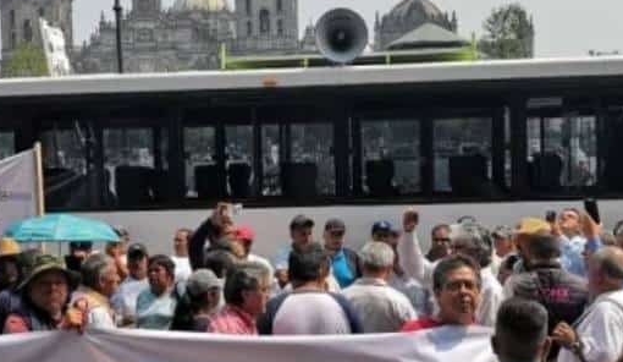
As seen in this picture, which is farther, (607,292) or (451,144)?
(451,144)

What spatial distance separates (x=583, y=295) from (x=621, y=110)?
8734mm

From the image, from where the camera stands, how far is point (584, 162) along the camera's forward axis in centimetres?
1551

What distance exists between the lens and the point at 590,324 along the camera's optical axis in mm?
6582

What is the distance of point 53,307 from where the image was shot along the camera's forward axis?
7.40 meters

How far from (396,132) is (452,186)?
2.81 ft

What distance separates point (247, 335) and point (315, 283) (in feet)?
2.93

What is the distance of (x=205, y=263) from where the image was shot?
30.6 feet

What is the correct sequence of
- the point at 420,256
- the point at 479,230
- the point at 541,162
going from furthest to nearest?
1. the point at 541,162
2. the point at 420,256
3. the point at 479,230

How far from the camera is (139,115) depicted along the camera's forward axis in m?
16.0

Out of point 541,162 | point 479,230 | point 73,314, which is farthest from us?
point 541,162

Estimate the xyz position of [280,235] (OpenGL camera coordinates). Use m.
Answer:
(-0.33, -0.58, -15.53)

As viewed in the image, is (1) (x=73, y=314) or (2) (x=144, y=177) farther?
(2) (x=144, y=177)

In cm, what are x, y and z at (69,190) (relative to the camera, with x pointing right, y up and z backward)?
(-263, -10, -1585)

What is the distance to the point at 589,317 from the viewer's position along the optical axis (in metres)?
6.62

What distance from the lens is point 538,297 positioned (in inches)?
277

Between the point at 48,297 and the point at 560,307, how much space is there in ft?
8.36

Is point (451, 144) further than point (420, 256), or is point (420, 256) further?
point (451, 144)

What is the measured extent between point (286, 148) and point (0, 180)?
15.2ft

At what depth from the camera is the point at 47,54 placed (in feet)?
61.5

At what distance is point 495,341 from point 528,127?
11083mm

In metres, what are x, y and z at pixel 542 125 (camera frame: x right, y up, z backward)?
(2.47, 0.59, -15.61)

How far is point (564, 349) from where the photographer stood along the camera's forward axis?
668cm
